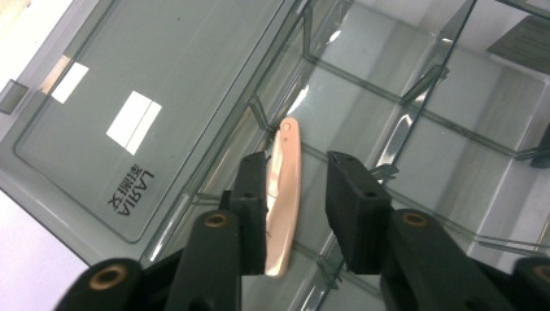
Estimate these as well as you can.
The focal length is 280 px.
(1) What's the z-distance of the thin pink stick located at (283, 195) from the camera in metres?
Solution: I'd estimate 0.144 meters.
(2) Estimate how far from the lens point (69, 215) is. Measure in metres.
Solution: I'd estimate 0.162 meters.
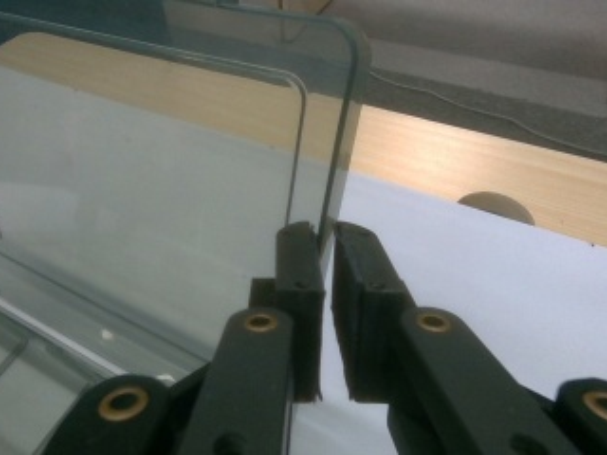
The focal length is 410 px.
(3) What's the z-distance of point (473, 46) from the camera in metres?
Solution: I'd estimate 1.512 meters.
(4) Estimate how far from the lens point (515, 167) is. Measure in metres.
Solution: I'd estimate 0.297 meters.
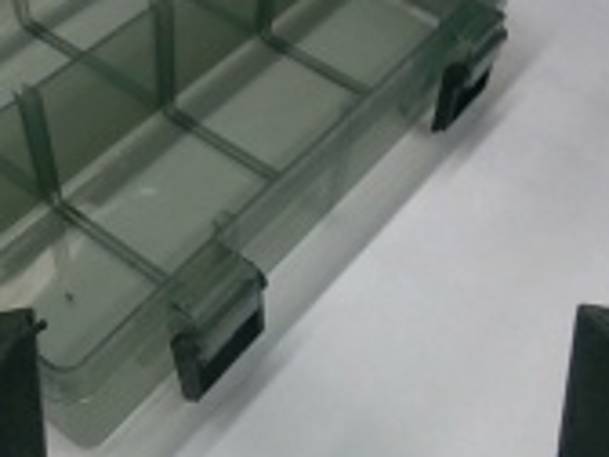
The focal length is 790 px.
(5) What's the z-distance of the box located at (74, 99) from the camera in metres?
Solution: I'd estimate 0.203 meters.
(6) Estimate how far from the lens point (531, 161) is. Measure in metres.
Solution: I'd estimate 0.253 meters.
